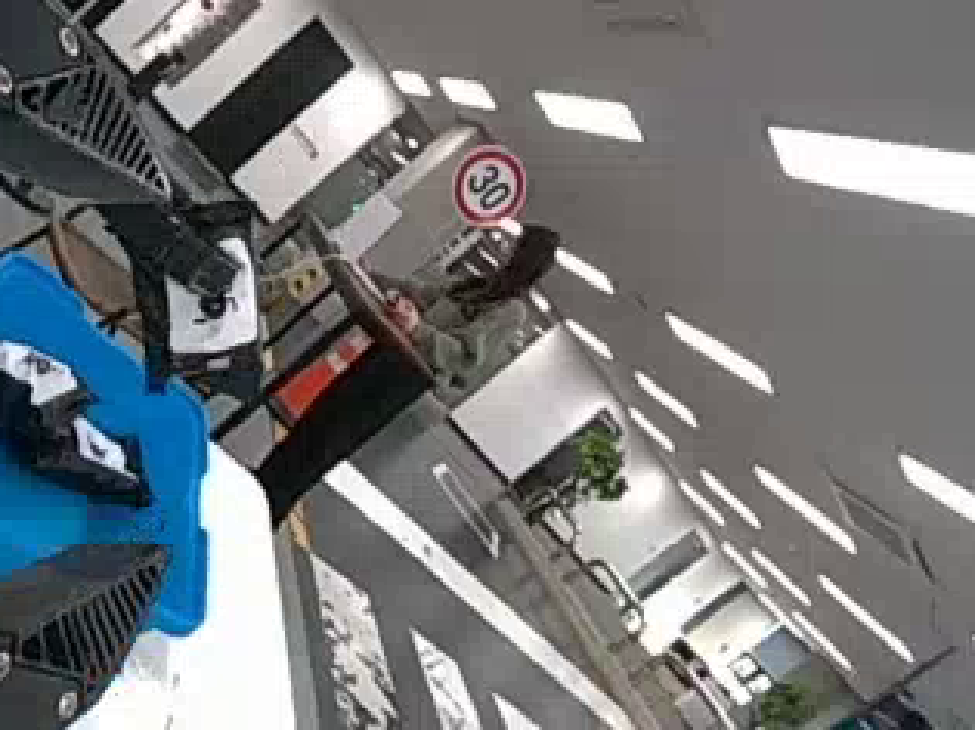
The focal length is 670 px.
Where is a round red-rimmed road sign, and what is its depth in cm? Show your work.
Location: (490, 177)
Opposite edges: (490, 146), (490, 224)
Span in the image = 224 - 146 = 78 px
True span ≈ 45.4 cm
Depth = focal length × true span / span in the image = 670 × 45.4 / 78 = 390.0 cm
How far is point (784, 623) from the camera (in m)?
6.762
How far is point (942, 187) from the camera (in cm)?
226.0
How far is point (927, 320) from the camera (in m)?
2.964
